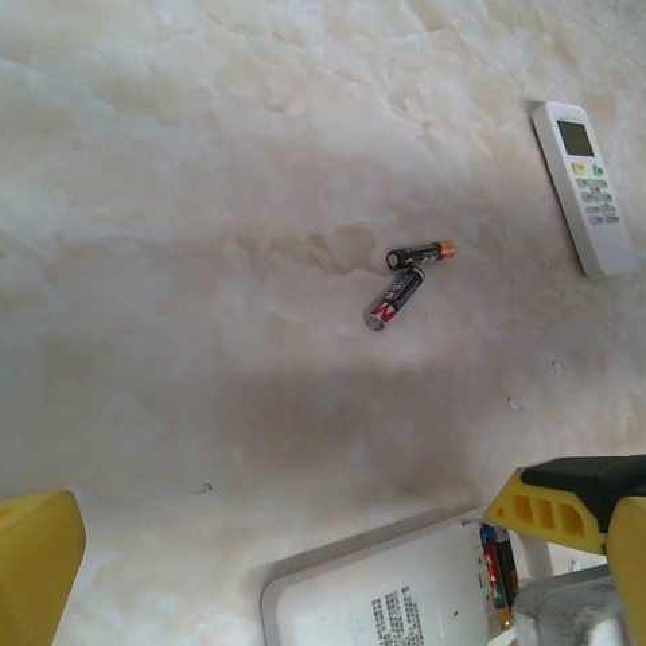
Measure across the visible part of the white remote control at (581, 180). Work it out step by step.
Real span ≈ 13.0 cm
Opposite edges: (555, 102), (613, 273)
Span in the image = √((613 − 555)² + (273 − 102)²) = 181 px
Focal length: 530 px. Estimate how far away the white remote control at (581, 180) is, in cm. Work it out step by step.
Depth = focal length × real span ÷ span in the image = 530 × 13.0 ÷ 181 = 38.1 cm
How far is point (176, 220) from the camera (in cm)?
21.5
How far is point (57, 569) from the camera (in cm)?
8.8
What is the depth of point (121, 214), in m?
0.203
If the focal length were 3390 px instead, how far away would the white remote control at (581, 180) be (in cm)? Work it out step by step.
Depth = focal length × real span ÷ span in the image = 3390 × 13.0 ÷ 181 = 243.5 cm
